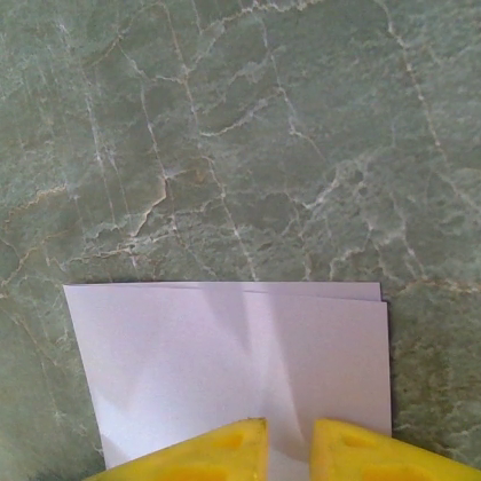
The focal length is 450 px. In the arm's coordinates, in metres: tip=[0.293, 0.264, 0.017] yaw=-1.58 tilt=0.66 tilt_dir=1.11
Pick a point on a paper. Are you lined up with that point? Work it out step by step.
Paper: at (186, 361)
Spot straight below the gripper: (300, 435)
Offset right in the image ~ -0.033 m
Offset up in the image ~ 0.009 m
Image right, in the arm's axes = (cos(yaw), sin(yaw)) = (cos(-1.58), sin(-1.58)) = (-0.009, -1.000)
Image up, in the arm's axes = (-sin(yaw), cos(yaw)) = (1.000, -0.009)
Move = offset right * image right + offset up * image up = -0.033 * (-0.009, -1.000) + 0.009 * (1.000, -0.009) = (0.009, 0.033) m
New position = tip + move = (0.293, 0.264) + (0.009, 0.033) = (0.302, 0.297) m
Length of the move = sqrt(0.009**2 + 0.033**2) = 0.034 m
Lined up (within 0.02 m)? 0.034 >= 0.02, so no
